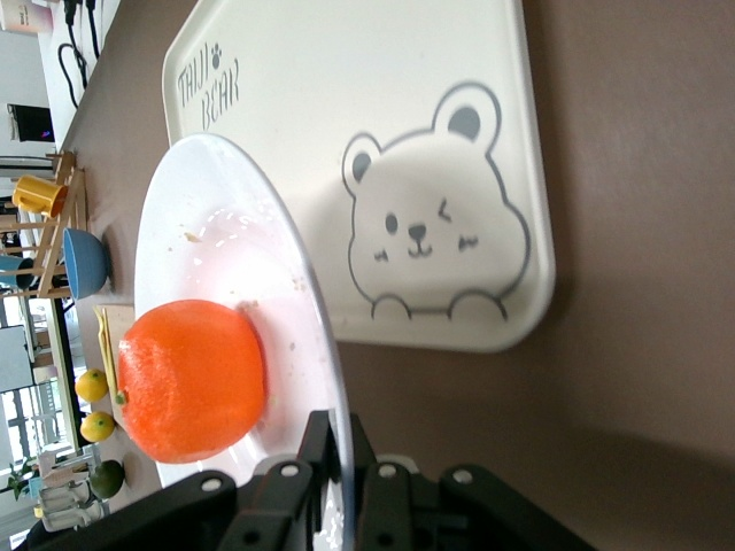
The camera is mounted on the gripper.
Question: What's the actual width across the orange at column 190, row 364? Roughly is fine.
Answer: roughly 61 mm

Question: Camera-to-orange at column 190, row 364 range? Roughly is fine.
Answer: roughly 187 mm

Question: In this picture, how far from the camera is the plate at column 218, row 238? Roughly is fine.
Answer: roughly 229 mm

